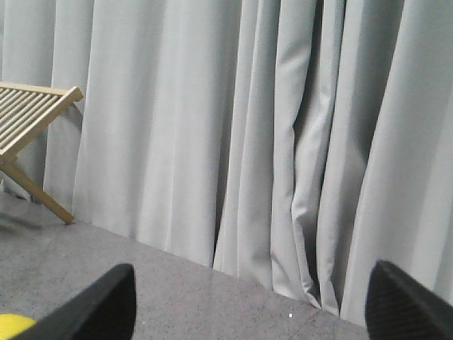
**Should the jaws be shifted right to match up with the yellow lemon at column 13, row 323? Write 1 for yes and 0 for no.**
0

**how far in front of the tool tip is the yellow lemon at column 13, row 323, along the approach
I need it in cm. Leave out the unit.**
14.8

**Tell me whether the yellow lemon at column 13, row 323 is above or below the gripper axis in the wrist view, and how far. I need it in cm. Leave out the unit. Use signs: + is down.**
13.5

